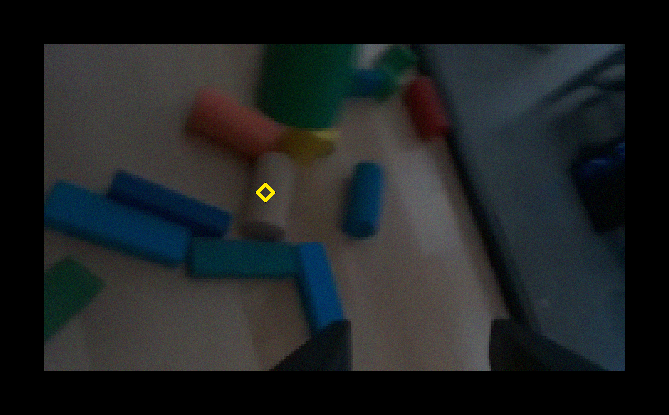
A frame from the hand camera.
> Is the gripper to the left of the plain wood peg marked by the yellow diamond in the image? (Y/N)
N
